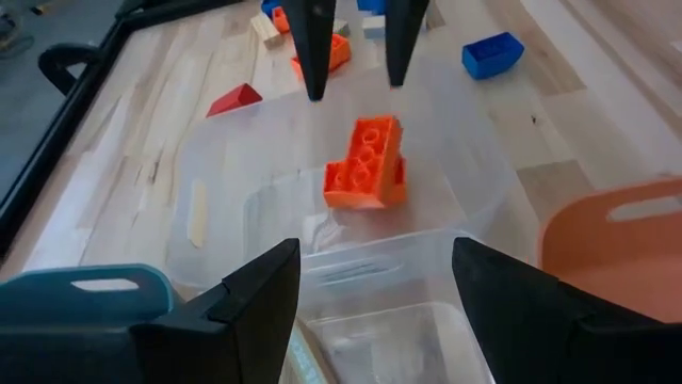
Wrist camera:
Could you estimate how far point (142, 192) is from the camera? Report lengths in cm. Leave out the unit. 35.3
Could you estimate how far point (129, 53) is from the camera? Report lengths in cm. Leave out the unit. 54.7
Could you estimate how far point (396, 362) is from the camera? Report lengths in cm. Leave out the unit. 21.2
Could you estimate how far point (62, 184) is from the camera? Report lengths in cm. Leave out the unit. 39.1
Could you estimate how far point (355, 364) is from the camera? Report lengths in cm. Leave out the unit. 21.7
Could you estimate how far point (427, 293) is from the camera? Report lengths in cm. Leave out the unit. 23.2
